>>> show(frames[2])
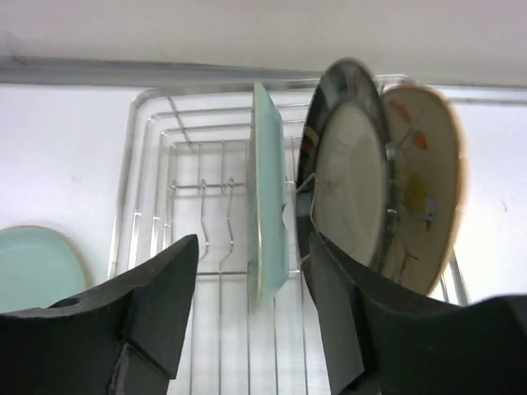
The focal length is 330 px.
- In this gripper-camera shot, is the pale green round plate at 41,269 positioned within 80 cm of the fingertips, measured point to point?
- yes
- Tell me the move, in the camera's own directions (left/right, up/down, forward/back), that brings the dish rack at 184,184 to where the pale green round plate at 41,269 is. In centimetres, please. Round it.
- 17 cm left, 11 cm down, 3 cm back
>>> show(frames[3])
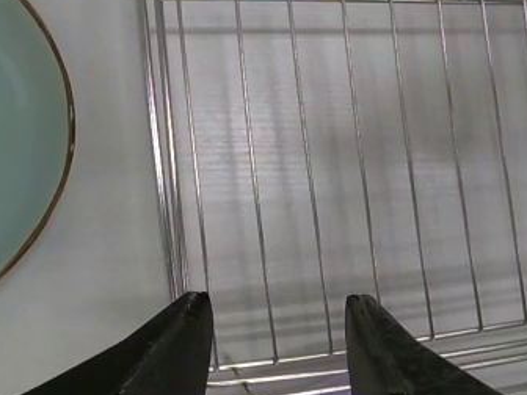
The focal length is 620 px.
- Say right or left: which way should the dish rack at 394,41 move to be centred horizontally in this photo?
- left
